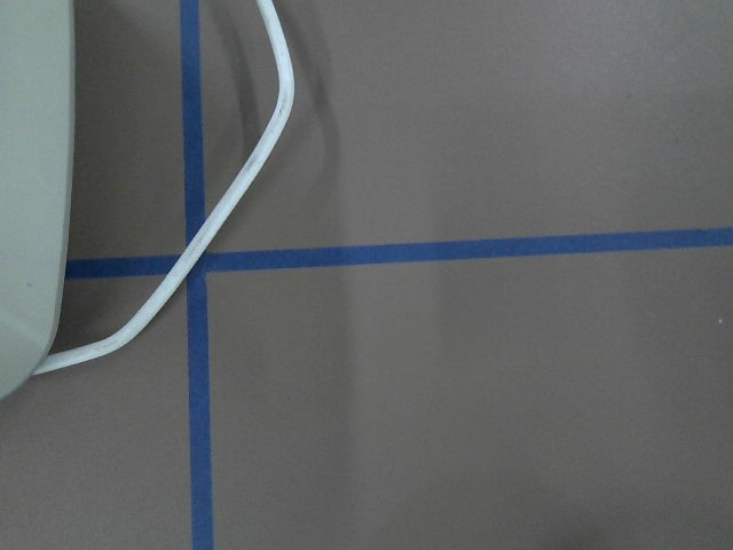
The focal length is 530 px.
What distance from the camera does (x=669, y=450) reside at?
26.9cm

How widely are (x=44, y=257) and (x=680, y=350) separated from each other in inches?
12.14

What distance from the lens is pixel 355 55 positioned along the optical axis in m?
0.285

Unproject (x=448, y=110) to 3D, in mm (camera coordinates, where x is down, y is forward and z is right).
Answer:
(-89, 284, 44)

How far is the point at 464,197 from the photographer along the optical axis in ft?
0.916

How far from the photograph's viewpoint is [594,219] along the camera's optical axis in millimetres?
282

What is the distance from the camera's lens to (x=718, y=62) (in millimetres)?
297

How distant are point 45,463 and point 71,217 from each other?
0.120 m

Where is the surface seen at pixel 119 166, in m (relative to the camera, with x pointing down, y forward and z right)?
(-0.056, 0.271, -0.126)

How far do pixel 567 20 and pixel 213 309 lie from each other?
0.248 m

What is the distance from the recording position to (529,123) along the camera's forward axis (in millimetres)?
286

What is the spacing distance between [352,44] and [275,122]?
0.073 m

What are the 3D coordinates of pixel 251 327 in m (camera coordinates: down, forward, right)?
(0.025, 0.265, -0.057)

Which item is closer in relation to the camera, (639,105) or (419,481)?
(419,481)

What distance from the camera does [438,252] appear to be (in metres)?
0.275

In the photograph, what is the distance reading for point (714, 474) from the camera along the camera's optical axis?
0.883 feet

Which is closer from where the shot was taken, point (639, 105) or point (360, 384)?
point (360, 384)

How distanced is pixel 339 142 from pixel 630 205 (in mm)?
159

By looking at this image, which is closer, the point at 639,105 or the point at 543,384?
the point at 543,384

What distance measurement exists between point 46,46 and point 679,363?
338 mm

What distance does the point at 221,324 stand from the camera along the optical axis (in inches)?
10.40
